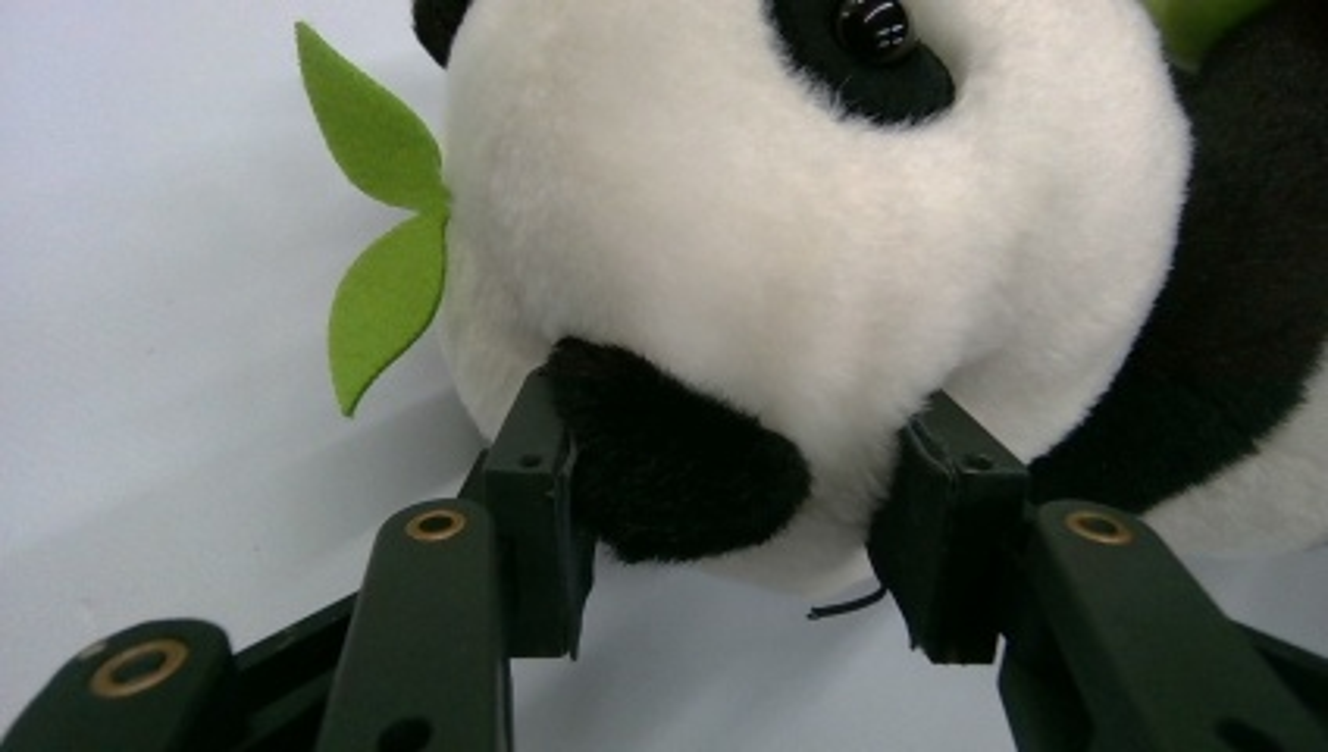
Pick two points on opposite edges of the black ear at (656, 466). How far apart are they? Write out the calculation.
True span ≈ 2.2 cm
Edges: (614, 546), (697, 392)
Span in pixels = sqrt((697 - 614)^2 + (546 - 392)^2) = 175 px
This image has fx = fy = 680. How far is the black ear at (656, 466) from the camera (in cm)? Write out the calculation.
Depth = focal length * true span / span in pixels = 680 * 2.2 / 175 = 8.5 cm
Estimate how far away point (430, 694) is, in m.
0.050
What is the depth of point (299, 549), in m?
0.127
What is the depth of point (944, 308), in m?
0.081
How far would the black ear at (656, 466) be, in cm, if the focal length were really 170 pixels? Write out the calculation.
Depth = focal length * true span / span in pixels = 170 * 2.2 / 175 = 2.1 cm
